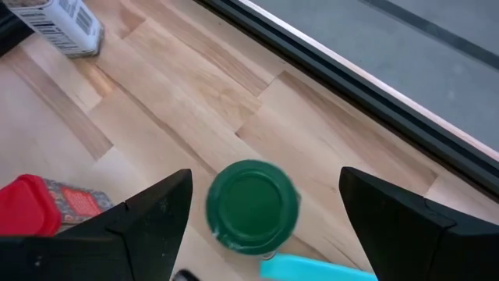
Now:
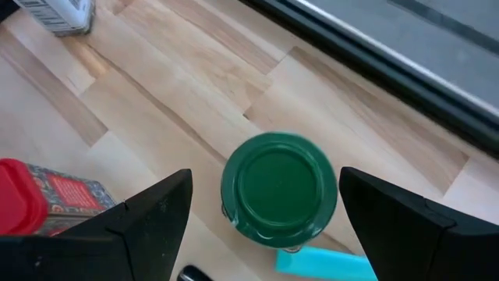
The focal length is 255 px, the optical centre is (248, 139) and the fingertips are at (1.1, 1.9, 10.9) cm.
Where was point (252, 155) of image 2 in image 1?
[233, 177]
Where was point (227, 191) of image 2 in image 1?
[211, 207]
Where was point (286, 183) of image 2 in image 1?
[259, 202]
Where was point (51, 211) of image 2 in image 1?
[63, 221]
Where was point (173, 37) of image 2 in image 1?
[174, 60]
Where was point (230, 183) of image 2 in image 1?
[214, 199]
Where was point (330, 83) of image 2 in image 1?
[313, 105]
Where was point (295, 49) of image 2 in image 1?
[283, 73]
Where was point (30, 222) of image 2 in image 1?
[47, 230]
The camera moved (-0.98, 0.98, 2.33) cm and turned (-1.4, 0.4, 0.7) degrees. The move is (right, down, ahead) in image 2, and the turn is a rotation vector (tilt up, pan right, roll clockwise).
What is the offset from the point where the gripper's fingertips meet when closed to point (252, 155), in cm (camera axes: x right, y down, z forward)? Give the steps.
Match in image 1: (233, 177)
Lens distortion: small
Corrected for the turn = (233, 177) rotated by (1.4, -0.4, -0.7) degrees = (232, 171)
Shift in x = 232 - 252 = -20 px
Pixels from centre = 232 - 248 = -16 px
Depth = (focal length * move right - pixels from centre * move ahead) / shift = (255 * (-0.98) - (-16) * 2.33) / (-20) = (-249.9 - (-37.28)) / (-20) = -212.62 / (-20) = 10.6 cm
Right of the camera = (x - centre x) * depth / focal length = (252 - 248) * 10.6 / 255 = 0.2 cm
Down from the camera = (y - centre y) * depth / focal length = (155 - 139) * 10.6 / 255 = 0.7 cm
Offset = (right, down, depth) - fingertips = (0.2, 0.7, 10.6) - (1.1, 1.9, 10.9) = (-0.9, -1.2, -0.3) cm
Between the fingers? maybe
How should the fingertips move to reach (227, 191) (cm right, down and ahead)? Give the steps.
Match in image 1: (211, 207)
Lens distortion: small
Corrected for the turn = (211, 207) rotated by (1.4, -0.4, -0.7) degrees = (210, 201)
Shift in x = 210 - 227 = -17 px
Pixels from centre = 210 - 248 = -38 px
Depth = (focal length * move right - pixels from centre * move ahead) / shift = (255 * (-0.98) - (-38) * 2.33) / (-17) = (-249.9 - (-88.54)) / (-17) = -161.36 / (-17) = 9.5 cm
Right of the camera = (x - centre x) * depth / focal length = (227 - 248) * 9.5 / 255 = -0.8 cm
Down from the camera = (y - centre y) * depth / focal length = (191 - 139) * 9.5 / 255 = 1.9 cm
Offset = (right, down, depth) - fingertips = (-0.8, 1.9, 9.5) - (1.1, 1.9, 10.9) = (-1.9, 0.0, -1.4) cm
Between the fingers? yes
